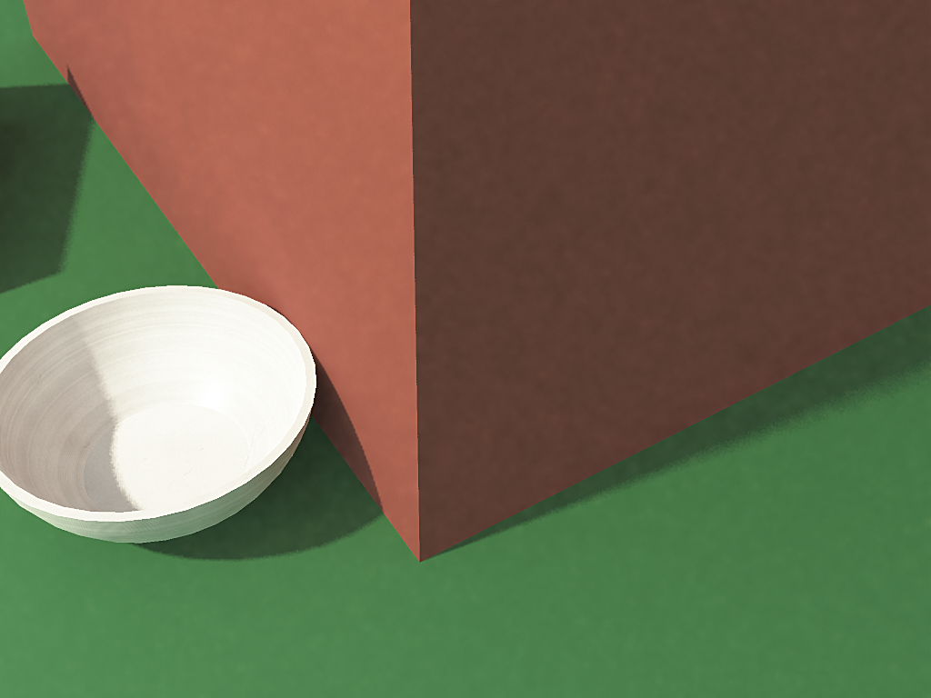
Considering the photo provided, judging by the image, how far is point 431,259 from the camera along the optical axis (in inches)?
9.35

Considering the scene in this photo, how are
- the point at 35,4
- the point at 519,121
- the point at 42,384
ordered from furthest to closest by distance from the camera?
the point at 35,4 > the point at 42,384 > the point at 519,121

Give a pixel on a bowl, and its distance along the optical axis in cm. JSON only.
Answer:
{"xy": [152, 412], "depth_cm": 34.7}

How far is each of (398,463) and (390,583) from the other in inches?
1.46

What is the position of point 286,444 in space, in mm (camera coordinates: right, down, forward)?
(-50, 27, 295)

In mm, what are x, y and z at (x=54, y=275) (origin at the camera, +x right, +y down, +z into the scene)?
(-159, -28, 406)

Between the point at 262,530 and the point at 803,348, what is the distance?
193mm

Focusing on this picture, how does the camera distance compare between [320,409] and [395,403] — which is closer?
[395,403]

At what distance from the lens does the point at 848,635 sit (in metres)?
0.294

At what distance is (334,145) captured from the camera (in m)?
0.251

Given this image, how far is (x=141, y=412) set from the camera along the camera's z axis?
13.67 inches

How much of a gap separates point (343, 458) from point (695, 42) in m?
0.171

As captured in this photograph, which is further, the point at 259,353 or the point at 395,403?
the point at 259,353

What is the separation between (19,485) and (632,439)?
184 millimetres

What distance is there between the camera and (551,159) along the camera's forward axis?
0.240m

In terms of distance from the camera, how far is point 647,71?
0.240m

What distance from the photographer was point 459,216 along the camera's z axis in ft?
0.769

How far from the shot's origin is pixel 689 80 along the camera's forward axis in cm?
25.0
